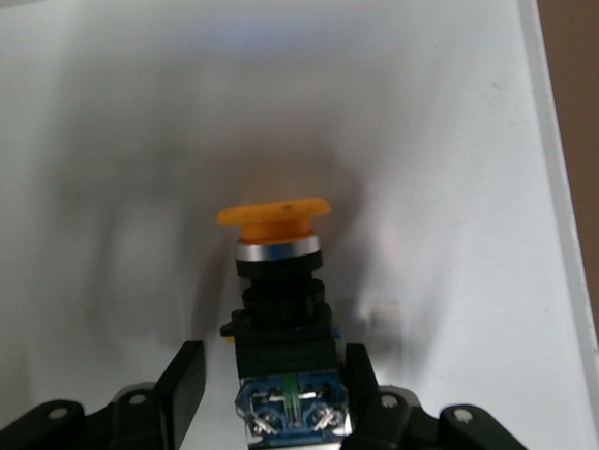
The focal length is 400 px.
<question>dist the button located at <278, 300> to pixel <367, 369>?</question>
<answer>roughly 1.5 in</answer>
<question>Quick one: depth of pixel <253, 75>?</question>
<answer>roughly 6.0 in</answer>
<question>What depth would a depth sensor at the camera report for pixel <306, 325>?</question>
<answer>roughly 5.1 in</answer>
